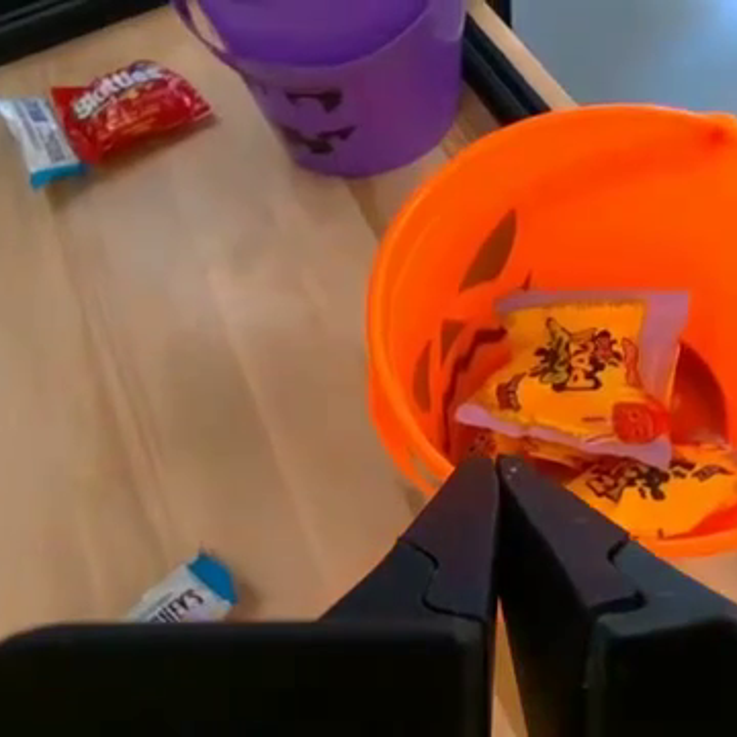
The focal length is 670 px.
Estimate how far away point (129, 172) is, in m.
0.391
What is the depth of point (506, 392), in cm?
24.6
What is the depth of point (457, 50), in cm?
34.2
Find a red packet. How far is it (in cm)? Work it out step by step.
Position in the image: (136, 103)
Opposite edges: (66, 129), (186, 80)
Apparent size = sqrt((186 - 66)^2 + (129 - 80)^2) = 130 px
Real size: about 7.6 cm
Depth = focal length * real size / apparent size = 670 * 7.6 / 130 = 39.2 cm
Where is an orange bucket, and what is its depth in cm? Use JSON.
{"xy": [615, 195], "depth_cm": 24.2}
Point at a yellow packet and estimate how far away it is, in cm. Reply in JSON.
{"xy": [578, 389], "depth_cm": 23.8}
